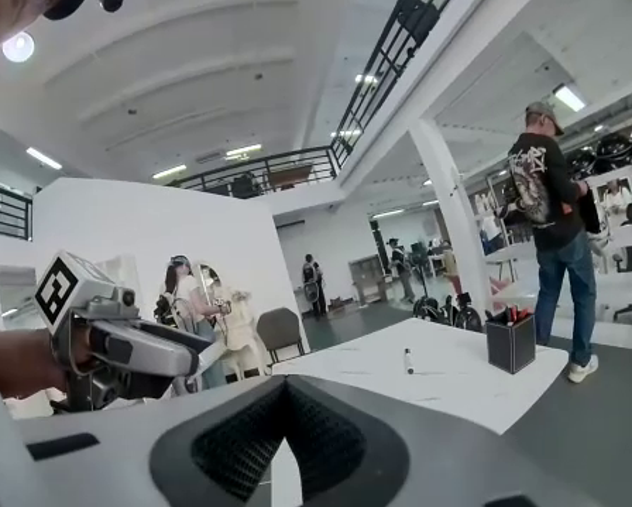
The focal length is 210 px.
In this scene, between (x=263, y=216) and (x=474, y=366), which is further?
(x=263, y=216)

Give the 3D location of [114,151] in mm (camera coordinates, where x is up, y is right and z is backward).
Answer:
(3167, -5701, -4369)

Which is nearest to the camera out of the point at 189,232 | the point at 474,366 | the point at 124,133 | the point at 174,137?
the point at 474,366

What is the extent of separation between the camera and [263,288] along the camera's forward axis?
2480mm

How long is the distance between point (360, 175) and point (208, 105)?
14.689 ft

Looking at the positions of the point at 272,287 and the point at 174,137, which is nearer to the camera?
the point at 272,287

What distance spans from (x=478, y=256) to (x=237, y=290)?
271.3cm

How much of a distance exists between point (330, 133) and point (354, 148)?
14.756ft

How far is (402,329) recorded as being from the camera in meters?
0.866

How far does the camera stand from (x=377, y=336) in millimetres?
879

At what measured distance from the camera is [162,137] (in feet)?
16.413

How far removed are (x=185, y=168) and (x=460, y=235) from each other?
300.72 inches

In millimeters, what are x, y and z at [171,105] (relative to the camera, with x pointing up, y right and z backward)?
(3825, -3455, -4081)

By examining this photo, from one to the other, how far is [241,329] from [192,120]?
602.4 centimetres

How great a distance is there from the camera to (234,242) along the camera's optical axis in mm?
2494

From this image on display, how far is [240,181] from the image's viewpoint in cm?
451.8

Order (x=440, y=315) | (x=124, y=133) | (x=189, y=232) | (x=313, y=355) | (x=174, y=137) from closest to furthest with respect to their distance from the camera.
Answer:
(x=313, y=355) → (x=440, y=315) → (x=189, y=232) → (x=124, y=133) → (x=174, y=137)

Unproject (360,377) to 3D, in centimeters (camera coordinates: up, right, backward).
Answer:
(-37.1, 14.2, -57.8)

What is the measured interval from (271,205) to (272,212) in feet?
0.491

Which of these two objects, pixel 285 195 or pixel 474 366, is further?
pixel 285 195

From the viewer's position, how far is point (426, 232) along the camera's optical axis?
5474mm

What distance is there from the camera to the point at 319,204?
432.4 cm

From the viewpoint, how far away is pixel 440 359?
543 millimetres
